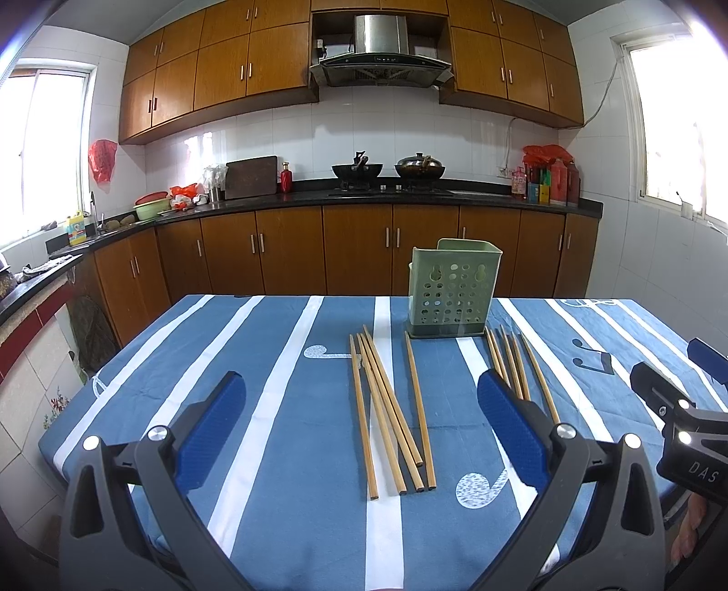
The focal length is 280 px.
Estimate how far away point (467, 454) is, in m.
0.23
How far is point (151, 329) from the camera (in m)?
0.44
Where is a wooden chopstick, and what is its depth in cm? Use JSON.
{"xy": [357, 378], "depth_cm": 34.2}
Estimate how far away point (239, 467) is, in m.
0.21
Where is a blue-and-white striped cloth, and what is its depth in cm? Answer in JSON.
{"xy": [281, 501], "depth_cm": 18.7}
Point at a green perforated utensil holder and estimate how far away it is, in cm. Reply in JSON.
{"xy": [453, 277], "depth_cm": 38.9}
